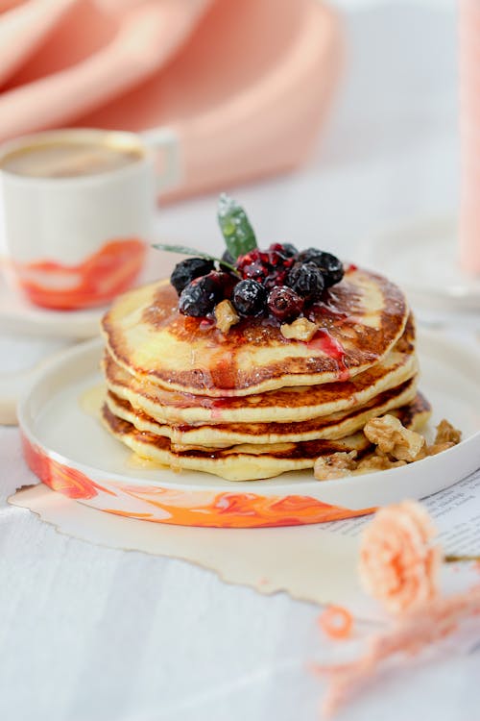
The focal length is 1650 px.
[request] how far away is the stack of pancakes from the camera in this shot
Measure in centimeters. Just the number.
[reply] 57.1
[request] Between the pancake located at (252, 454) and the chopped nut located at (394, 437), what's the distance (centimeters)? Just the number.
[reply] 5.1
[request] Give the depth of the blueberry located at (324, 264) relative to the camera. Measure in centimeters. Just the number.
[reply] 60.7
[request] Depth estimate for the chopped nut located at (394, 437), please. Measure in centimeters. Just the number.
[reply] 58.8
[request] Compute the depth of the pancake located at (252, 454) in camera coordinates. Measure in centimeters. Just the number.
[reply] 58.1
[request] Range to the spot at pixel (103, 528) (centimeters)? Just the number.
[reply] 57.7
